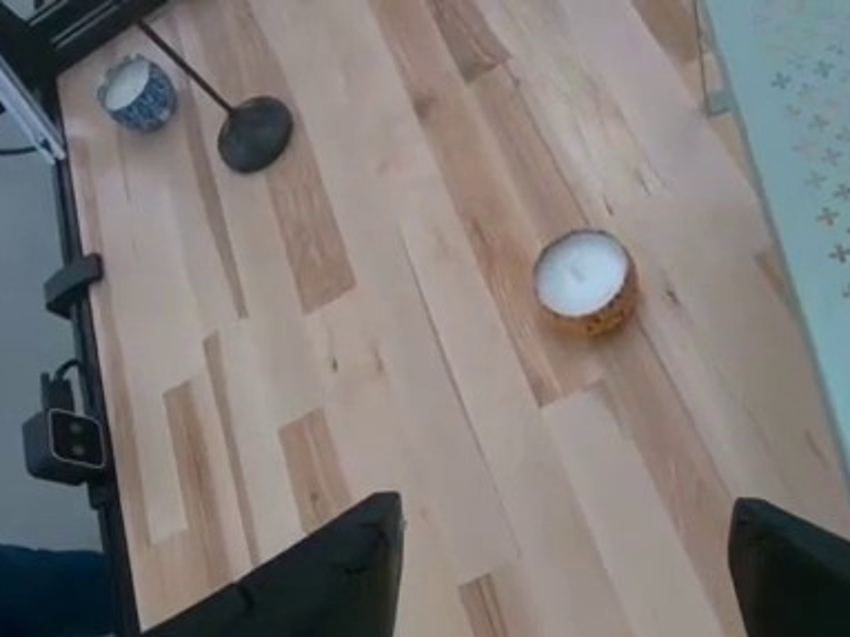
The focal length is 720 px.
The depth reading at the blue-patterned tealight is 0.612 m.
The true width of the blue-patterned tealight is 0.067 m.
